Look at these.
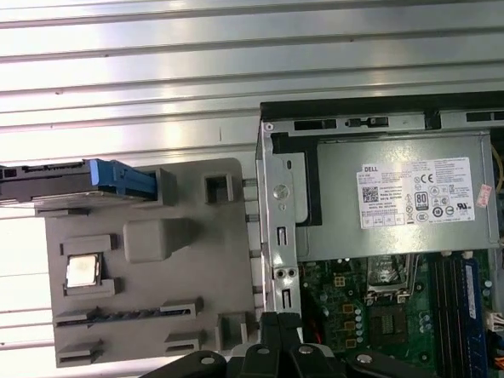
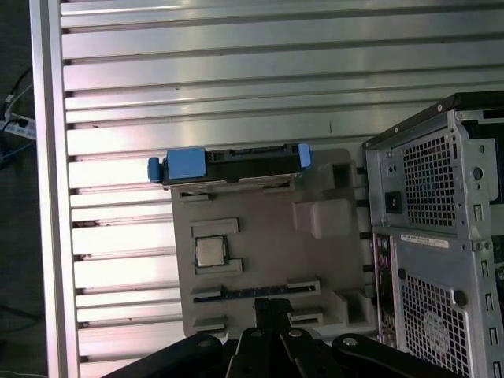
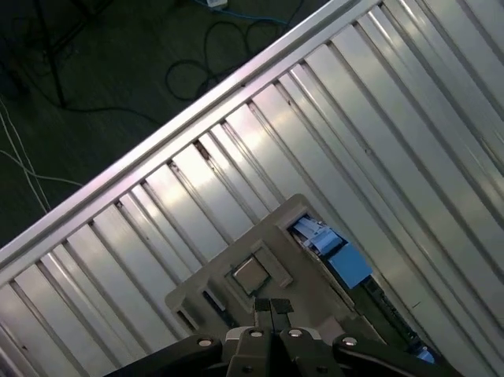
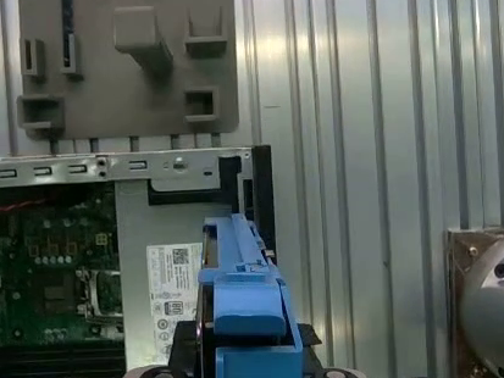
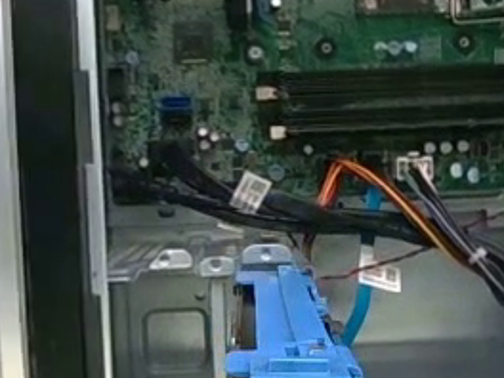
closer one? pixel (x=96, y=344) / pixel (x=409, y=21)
pixel (x=96, y=344)
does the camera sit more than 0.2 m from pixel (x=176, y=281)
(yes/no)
yes
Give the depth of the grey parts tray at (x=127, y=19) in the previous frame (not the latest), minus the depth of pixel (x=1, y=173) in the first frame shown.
0.09 m
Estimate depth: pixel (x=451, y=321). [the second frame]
approximately 0.24 m
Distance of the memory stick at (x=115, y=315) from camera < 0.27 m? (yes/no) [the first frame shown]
no
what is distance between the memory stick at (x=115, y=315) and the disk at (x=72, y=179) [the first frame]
approximately 0.19 m
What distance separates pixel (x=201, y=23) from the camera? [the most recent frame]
approximately 0.41 m
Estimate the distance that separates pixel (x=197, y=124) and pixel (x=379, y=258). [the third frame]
approximately 0.27 m
